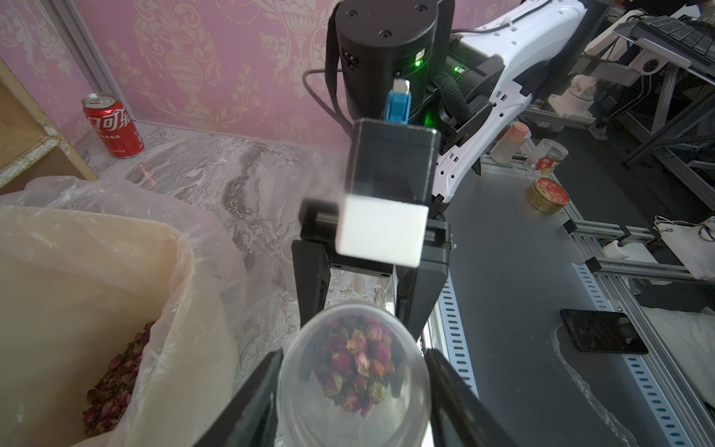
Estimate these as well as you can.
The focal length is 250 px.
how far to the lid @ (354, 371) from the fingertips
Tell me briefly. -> 6 mm away.
